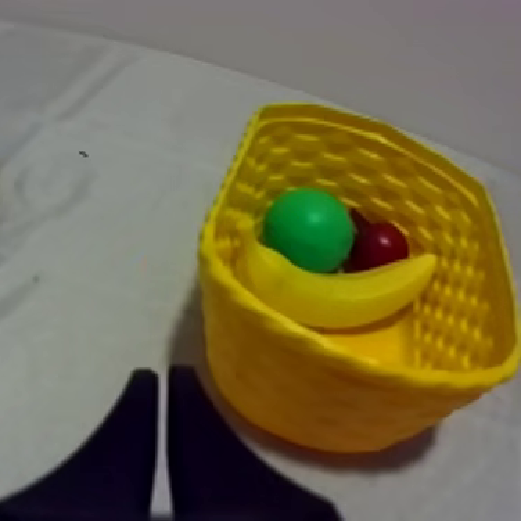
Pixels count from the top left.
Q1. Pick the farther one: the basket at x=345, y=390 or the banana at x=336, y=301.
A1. The banana.

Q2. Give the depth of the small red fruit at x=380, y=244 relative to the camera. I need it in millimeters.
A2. 378 mm.

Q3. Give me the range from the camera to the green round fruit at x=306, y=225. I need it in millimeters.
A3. 353 mm.

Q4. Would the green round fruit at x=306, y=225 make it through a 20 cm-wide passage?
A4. Yes.

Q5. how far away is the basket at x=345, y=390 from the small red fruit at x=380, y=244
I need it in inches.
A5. 7.1 in.

